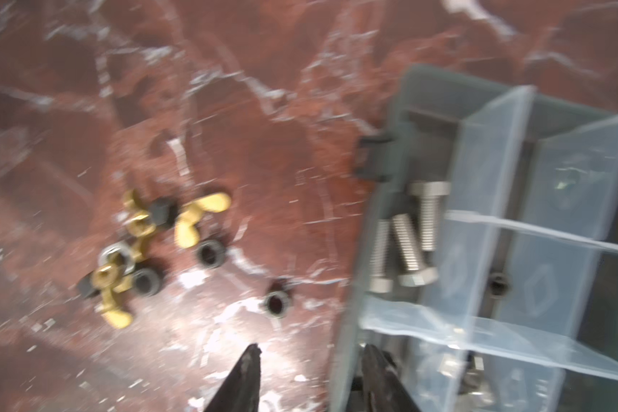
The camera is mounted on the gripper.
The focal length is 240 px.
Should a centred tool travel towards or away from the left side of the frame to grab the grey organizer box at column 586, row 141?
away from

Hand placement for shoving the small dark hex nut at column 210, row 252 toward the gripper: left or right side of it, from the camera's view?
left

